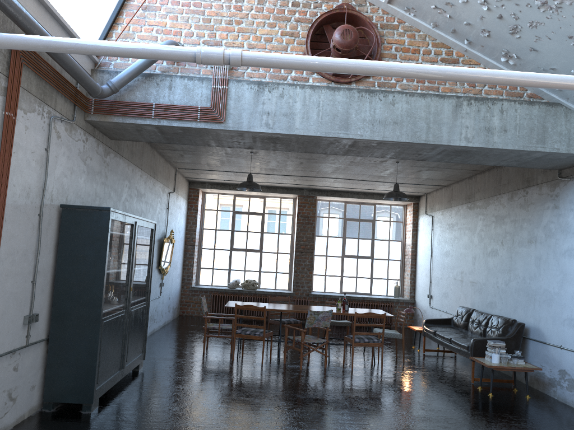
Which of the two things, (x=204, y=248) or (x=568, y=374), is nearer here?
(x=568, y=374)

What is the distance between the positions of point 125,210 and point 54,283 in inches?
108

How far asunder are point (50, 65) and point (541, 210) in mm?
7368

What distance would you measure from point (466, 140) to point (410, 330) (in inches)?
343

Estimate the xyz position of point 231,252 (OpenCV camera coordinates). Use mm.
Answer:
(-1697, 1146, 15277)

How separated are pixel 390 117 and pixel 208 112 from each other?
2347 millimetres

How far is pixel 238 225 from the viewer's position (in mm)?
15362

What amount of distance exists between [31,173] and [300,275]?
1022cm

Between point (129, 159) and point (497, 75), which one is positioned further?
point (129, 159)

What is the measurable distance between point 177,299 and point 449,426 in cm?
943

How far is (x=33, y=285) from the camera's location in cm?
516

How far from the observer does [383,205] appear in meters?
15.6

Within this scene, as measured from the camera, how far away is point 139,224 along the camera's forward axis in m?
7.04

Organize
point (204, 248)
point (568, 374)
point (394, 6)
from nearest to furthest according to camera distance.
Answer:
point (394, 6) → point (568, 374) → point (204, 248)

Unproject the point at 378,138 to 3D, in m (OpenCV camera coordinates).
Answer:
(1.17, -0.99, 6.41)

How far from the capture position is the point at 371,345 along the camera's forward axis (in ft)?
28.1

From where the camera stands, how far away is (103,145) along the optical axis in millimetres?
7073

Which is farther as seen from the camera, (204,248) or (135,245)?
(204,248)

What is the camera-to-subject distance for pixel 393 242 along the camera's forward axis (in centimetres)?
1551

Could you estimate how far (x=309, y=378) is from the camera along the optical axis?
7.68 m

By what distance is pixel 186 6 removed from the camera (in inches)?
258

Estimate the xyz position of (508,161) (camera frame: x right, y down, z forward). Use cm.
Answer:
(320, -78, 720)

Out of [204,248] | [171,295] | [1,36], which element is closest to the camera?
[1,36]
